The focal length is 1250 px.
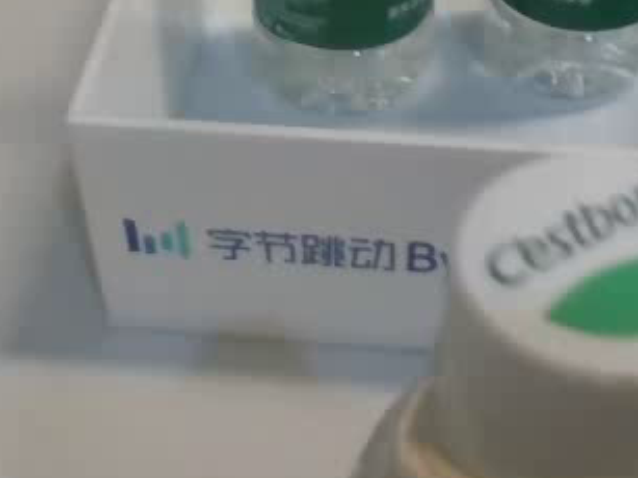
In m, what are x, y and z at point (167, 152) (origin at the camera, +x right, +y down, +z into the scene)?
(-0.039, -0.022, 0.320)

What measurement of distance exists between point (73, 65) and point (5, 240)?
9.0 centimetres

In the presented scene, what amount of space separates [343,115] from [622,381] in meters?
0.323

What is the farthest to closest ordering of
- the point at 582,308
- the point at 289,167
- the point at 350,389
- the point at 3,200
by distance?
the point at 3,200 > the point at 350,389 > the point at 289,167 > the point at 582,308

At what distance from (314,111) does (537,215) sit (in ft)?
1.014

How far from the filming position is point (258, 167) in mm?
320

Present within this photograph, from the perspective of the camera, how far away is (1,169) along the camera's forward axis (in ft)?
1.389

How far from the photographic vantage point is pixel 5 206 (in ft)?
1.350

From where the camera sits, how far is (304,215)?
0.331 meters

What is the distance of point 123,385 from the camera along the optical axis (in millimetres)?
359

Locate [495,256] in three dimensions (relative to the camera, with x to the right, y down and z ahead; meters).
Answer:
(0.017, 0.002, 0.125)

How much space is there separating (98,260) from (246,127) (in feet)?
0.219

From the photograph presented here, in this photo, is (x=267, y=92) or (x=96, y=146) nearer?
(x=96, y=146)

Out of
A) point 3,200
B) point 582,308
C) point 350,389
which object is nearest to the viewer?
point 582,308

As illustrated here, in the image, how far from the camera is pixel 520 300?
0.396 ft

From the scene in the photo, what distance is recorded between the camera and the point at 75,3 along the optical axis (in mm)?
488

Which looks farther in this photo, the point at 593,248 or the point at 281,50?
the point at 281,50

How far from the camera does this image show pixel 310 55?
1.358 ft

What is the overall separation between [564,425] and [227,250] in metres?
0.229

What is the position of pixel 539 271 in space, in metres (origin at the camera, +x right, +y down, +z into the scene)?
(0.021, 0.003, 0.123)

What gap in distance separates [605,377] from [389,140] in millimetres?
199

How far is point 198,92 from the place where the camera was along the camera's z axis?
0.444m
